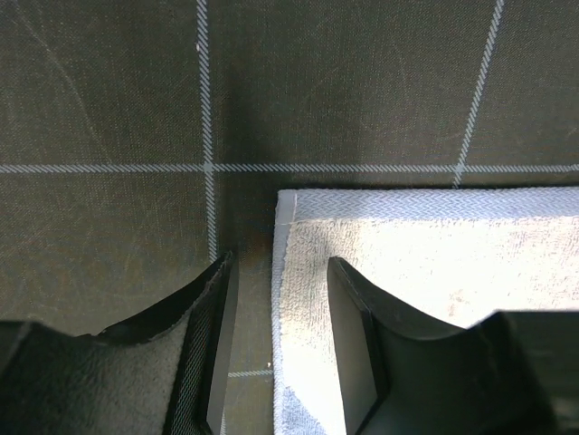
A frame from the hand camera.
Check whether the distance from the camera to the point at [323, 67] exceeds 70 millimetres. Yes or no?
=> Yes.
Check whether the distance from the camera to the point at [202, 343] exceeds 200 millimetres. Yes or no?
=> No.
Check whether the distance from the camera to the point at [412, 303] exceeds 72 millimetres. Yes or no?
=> Yes.
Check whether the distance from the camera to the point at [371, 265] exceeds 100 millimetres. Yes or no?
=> Yes.
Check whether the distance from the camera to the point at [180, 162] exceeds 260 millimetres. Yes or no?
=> No.
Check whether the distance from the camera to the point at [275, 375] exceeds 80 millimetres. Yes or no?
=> Yes.
